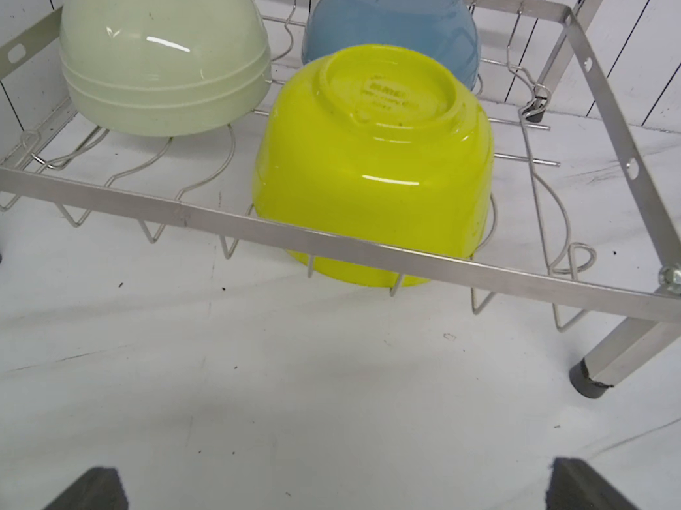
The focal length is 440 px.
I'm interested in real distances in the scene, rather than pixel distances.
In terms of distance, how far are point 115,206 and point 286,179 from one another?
6.7 centimetres

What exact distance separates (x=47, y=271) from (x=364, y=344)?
0.524 ft

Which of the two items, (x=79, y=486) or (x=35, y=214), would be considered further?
(x=35, y=214)

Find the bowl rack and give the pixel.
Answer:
[111,193]

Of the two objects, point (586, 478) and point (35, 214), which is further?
point (35, 214)

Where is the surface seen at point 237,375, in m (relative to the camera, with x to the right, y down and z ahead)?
(-0.046, 0.049, 0.193)

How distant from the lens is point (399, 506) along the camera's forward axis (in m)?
0.173

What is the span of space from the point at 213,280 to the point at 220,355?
3.9 cm

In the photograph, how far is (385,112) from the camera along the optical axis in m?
0.175

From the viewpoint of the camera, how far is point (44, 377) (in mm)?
178

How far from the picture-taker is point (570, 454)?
0.197 m

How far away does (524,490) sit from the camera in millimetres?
185

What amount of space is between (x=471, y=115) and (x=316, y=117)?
65mm

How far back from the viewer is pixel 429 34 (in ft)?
0.831

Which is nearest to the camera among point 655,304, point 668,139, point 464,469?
point 655,304

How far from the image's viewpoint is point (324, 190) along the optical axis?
0.557 feet

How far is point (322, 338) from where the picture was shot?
0.690 feet

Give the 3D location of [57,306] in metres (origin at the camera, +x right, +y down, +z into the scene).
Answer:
(-0.134, 0.023, 0.198)
